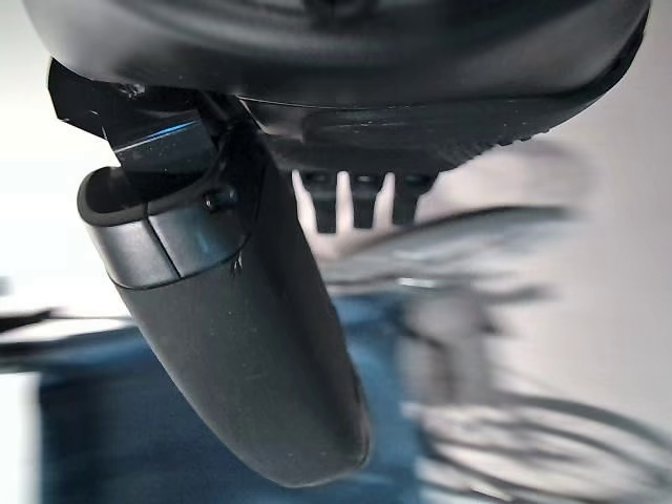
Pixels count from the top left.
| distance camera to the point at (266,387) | 3.0 inches |
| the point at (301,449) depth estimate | 3.5 inches |
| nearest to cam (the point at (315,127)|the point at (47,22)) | the point at (47,22) |
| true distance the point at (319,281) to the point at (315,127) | 1.6 inches |
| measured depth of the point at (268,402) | 3.1 inches |
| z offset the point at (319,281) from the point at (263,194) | 0.9 inches |
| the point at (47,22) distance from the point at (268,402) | 3.1 inches |
